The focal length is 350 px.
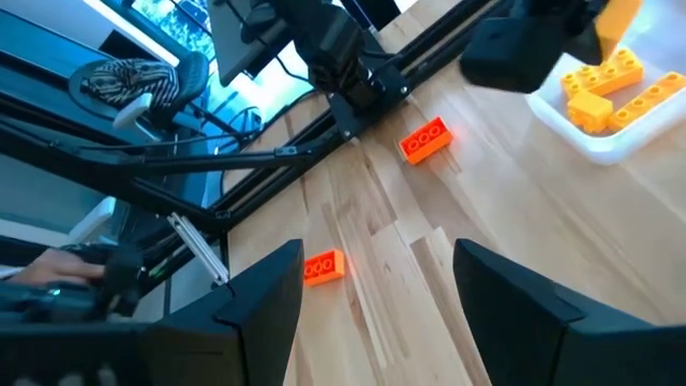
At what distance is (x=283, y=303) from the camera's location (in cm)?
8.2

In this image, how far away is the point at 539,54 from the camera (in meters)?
0.214

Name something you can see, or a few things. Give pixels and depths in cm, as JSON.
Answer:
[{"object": "yellow bricks", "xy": [606, 79], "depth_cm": 34.9}]

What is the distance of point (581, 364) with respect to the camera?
0.056 m

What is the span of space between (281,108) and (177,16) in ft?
10.251

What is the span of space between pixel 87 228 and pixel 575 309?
1564 millimetres

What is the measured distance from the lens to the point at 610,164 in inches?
13.13

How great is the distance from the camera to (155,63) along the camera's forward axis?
5.969ft

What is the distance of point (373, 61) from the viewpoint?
543 millimetres

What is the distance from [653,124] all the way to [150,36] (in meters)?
3.599

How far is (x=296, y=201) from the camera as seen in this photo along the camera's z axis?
22.95 inches

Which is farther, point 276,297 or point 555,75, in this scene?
point 555,75

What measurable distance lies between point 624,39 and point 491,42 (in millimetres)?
257

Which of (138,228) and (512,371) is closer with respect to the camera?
(512,371)

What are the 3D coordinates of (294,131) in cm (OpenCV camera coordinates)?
(-10.7, -12.0, 67.0)

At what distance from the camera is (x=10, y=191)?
1302mm

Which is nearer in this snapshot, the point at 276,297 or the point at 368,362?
the point at 276,297

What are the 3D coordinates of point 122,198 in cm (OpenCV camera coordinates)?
(-34.8, 0.8, 52.9)
